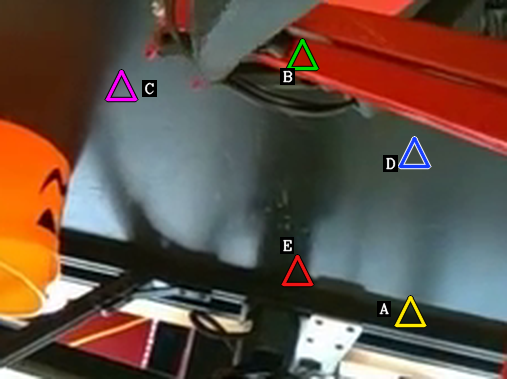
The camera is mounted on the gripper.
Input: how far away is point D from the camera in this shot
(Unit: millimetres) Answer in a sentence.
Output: By my estimate, point D is 491 mm from the camera.
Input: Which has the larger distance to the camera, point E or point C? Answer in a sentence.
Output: Comparing point E with point C, the object at greater depth is point E.
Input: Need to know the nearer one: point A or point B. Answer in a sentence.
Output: Of point A and point B, nearest the camera position is point B.
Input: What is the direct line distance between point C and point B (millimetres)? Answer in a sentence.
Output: Point B lies at a distance from point C of about 296 mm.
